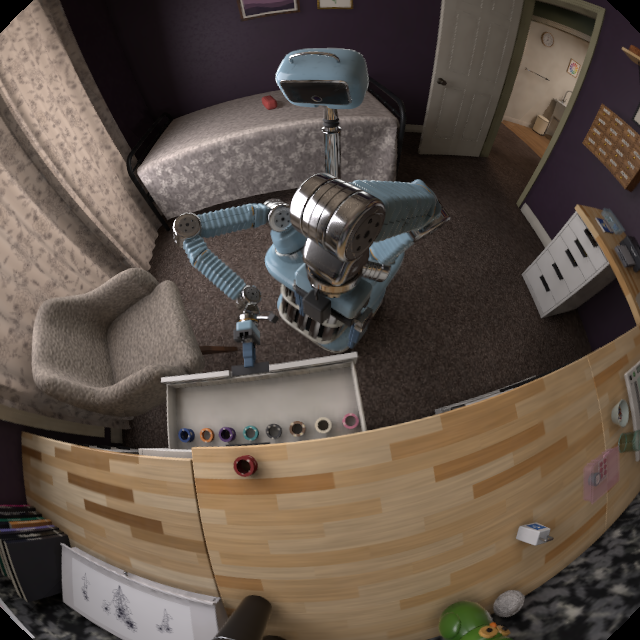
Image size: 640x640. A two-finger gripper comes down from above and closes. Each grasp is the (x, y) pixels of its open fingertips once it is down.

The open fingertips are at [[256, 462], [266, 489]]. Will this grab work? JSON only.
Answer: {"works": false, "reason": "finger_hits_object"}

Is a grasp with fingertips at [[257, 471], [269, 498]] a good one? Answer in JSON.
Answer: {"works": false, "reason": "finger_hits_object"}

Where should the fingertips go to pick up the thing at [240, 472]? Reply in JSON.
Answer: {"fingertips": [[241, 451], [253, 478]]}

